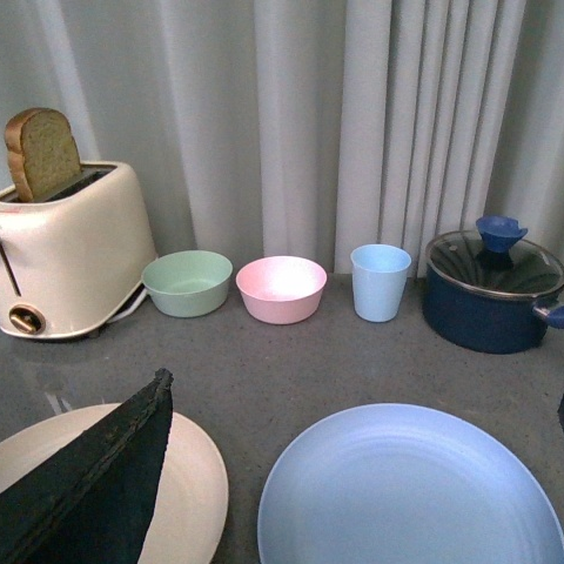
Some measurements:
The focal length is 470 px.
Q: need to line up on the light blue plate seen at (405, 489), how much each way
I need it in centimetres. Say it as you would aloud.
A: six centimetres to the right, twenty-seven centimetres down
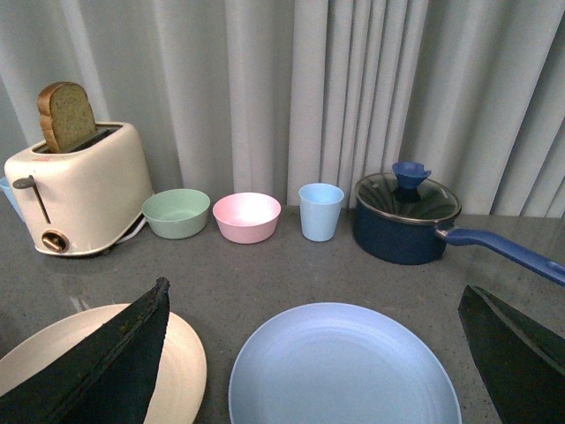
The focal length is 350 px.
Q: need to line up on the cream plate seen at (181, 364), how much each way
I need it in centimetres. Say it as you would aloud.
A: twelve centimetres to the left, twenty-five centimetres down
